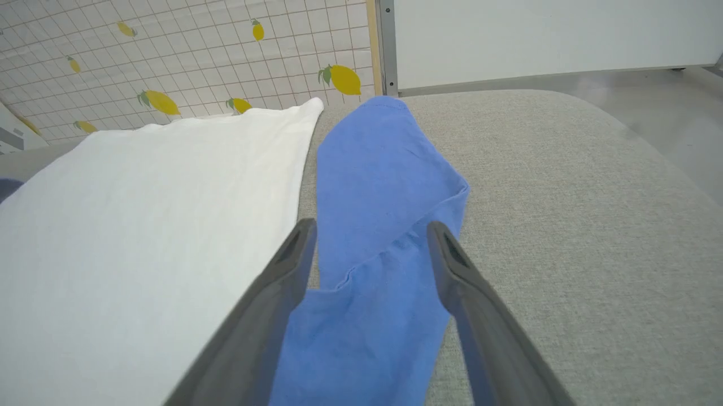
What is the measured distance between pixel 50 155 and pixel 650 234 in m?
0.683

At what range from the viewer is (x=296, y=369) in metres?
0.137

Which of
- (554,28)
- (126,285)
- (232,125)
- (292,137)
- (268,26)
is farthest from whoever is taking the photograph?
(554,28)

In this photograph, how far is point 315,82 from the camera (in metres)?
0.824

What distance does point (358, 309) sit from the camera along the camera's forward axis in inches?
6.09

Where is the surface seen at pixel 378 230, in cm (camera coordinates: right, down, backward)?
(1.2, 2.0, -19.7)

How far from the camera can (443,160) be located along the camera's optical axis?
24.4cm

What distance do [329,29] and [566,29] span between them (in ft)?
2.425

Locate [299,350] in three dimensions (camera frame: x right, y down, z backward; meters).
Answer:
(-0.032, 0.077, -0.143)

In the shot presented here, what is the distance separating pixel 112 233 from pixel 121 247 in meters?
0.025

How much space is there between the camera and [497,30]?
2.821 ft

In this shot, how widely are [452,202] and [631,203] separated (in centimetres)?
14.4

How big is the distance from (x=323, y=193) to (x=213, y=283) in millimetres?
102

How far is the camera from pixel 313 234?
3.92 inches

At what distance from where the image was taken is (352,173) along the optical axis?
243mm

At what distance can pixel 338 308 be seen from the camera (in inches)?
6.02

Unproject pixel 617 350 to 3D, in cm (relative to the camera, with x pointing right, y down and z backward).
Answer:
(13.1, 7.6, -13.7)

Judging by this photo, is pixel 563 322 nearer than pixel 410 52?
Yes

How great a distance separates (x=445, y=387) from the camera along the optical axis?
0.131m

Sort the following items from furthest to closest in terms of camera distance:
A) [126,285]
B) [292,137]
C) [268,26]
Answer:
1. [268,26]
2. [292,137]
3. [126,285]

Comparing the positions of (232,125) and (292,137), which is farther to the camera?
(232,125)

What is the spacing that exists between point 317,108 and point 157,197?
20.0cm

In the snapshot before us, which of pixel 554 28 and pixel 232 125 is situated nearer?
pixel 232 125
